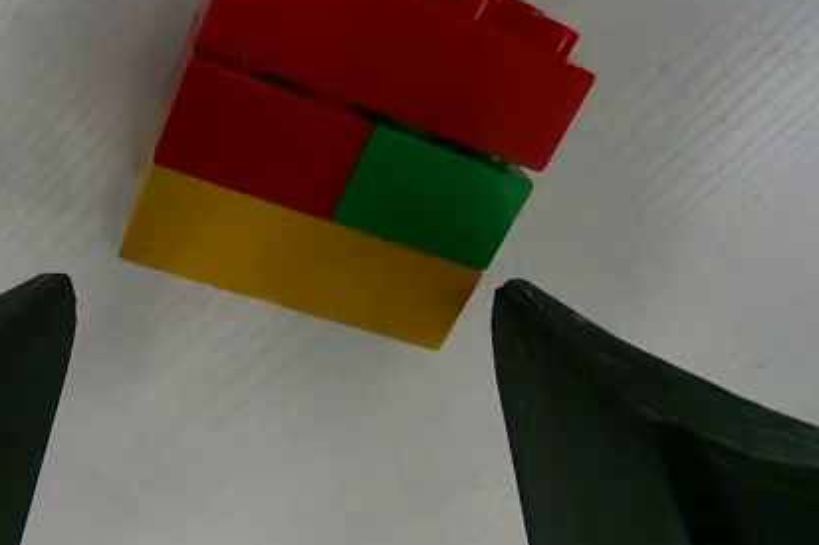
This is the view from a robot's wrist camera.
After turning this image a quarter turn counterclockwise, is the green square studded brick at [435, 199] below or above the long yellow plastic brick at [201, 232]? Above.
On the horizontal interval spanning the centers of the long yellow plastic brick at [201, 232] and the green square studded brick at [435, 199], which end, right or left, is the long yellow plastic brick at [201, 232] at? Left.
